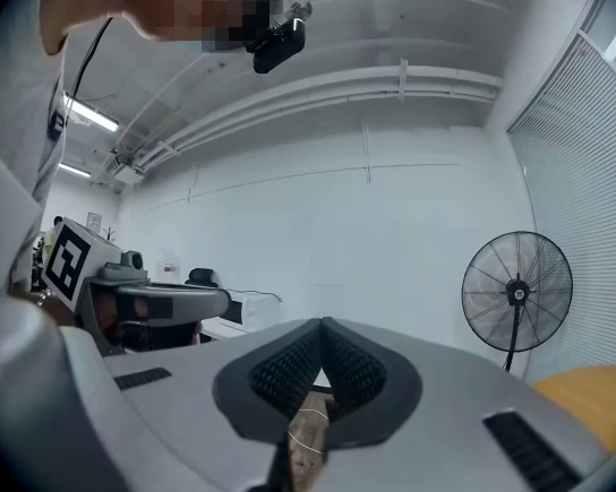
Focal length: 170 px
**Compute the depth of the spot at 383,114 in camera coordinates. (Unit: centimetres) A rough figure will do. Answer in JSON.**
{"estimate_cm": 146}

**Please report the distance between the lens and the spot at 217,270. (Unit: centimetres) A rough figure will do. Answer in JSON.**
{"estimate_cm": 198}

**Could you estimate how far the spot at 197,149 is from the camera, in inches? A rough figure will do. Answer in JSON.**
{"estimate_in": 96}

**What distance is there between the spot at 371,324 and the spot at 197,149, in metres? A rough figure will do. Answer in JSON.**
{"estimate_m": 3.55}

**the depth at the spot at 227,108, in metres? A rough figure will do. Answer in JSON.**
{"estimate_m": 1.42}

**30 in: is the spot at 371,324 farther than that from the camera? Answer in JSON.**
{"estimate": true}

